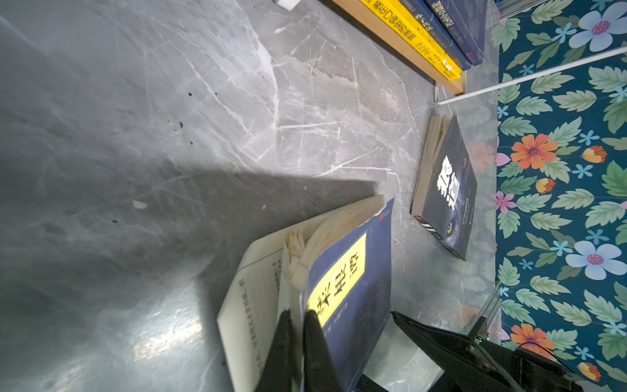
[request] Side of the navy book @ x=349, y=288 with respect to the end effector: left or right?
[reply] Right
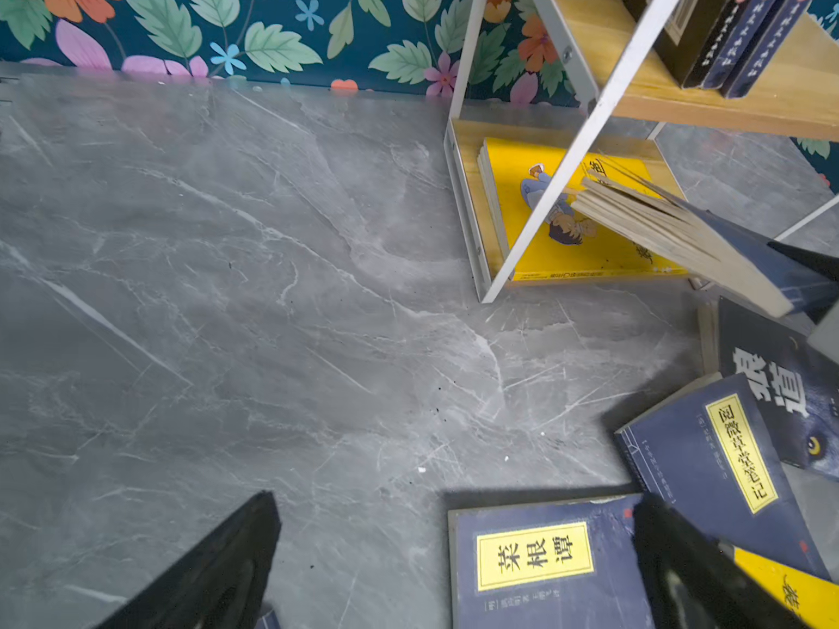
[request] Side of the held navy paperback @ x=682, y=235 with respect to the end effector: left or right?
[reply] Right
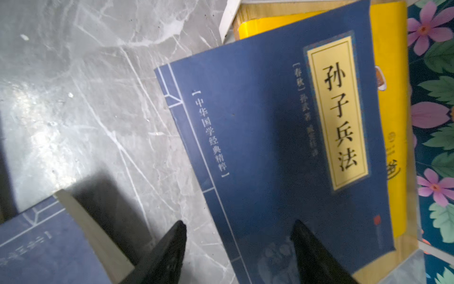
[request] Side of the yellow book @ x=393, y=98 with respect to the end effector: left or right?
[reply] Right
